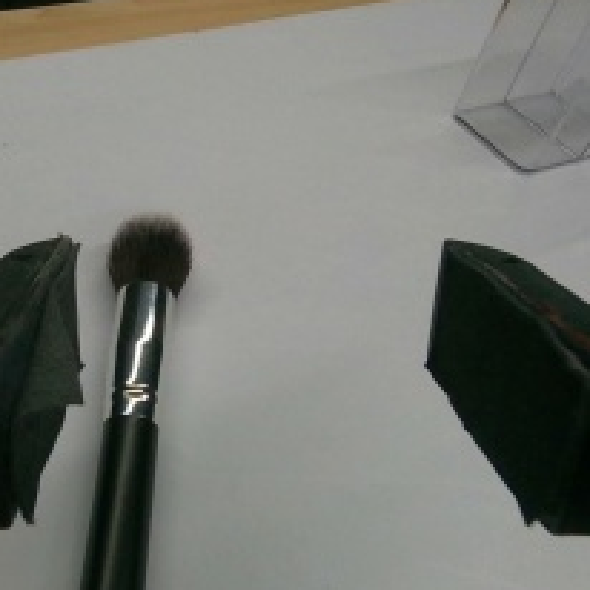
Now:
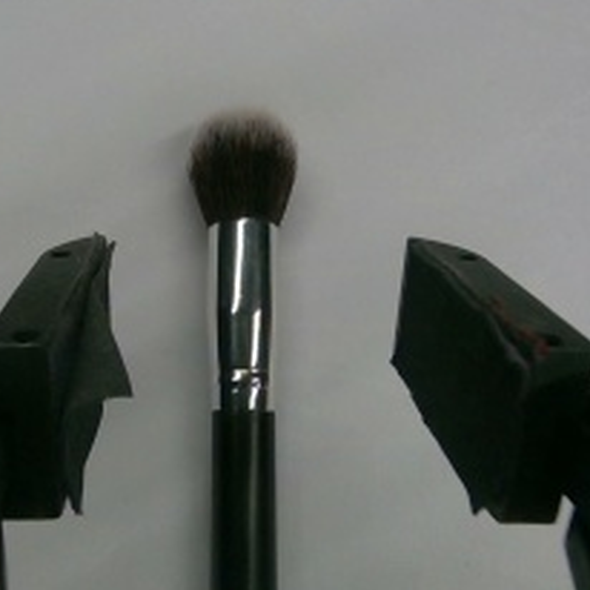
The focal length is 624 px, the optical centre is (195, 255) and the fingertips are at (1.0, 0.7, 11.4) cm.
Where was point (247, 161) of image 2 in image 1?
[152, 243]
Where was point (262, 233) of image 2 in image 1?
[160, 293]
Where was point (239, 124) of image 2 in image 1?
[149, 218]
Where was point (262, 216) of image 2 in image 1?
[162, 283]
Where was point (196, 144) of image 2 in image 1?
[115, 235]
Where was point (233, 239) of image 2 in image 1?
[138, 292]
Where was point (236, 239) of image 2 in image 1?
[140, 292]
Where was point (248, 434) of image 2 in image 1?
[133, 438]
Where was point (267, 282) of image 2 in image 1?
[161, 332]
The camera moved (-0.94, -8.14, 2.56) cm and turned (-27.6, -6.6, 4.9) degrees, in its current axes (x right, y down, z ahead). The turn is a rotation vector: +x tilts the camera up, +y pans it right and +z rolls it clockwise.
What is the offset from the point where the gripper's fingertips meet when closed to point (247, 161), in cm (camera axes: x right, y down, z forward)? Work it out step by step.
Same point in image 1: (152, 243)
Lens distortion: small
Without the rotation = (152, 243) rotated by (27.6, 6.6, -4.9) degrees = (209, -85)
Shift in y = -85 - 161 = -246 px
Pixels from centre = -85 - 255 = -340 px
Depth = (focal length × move down - pixels from centre × move ahead) / shift = (624 × (-8.14) - (-340) × 2.56) / (-246) = (-5079.36 - (-870.4)) / (-246) = -4208.96 / (-246) = 17.1 cm
Right of the camera = (x - centre x) × depth / focal length = (247 - 195) × 17.1 / 624 = 1.4 cm
Down from the camera = (y - centre y) × depth / focal length = (161 - 255) × 17.1 / 624 = -2.6 cm
From the fingertips = (right, down, depth) - fingertips = (1.4, -2.6, 17.1) - (1.0, 0.7, 11.4) = (0.4, -3.3, 5.7) cm
Between the fingers? no
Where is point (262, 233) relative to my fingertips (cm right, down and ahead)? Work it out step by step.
Same point in image 1: (160, 293)
Lens distortion: small
Without the rotation = (160, 293) rotated by (27.6, 6.6, -4.9) degrees = (223, -24)
Shift in y = -24 - 233 = -257 px
Pixels from centre = -24 - 255 = -279 px
Depth = (focal length × move down - pixels from centre × move ahead) / shift = (624 × (-8.14) - (-279) × 2.56) / (-257) = (-5079.36 - (-714.24)) / (-257) = -4365.12 / (-257) = 17.0 cm
Right of the camera = (x - centre x) × depth / focal length = (262 - 195) × 17.0 / 624 = 1.8 cm
Down from the camera = (y - centre y) × depth / focal length = (233 - 255) × 17.0 / 624 = -0.6 cm
From the fingertips = (right, down, depth) - fingertips = (1.8, -0.6, 17.0) - (1.0, 0.7, 11.4) = (0.8, -1.3, 5.6) cm
Between the fingers? no
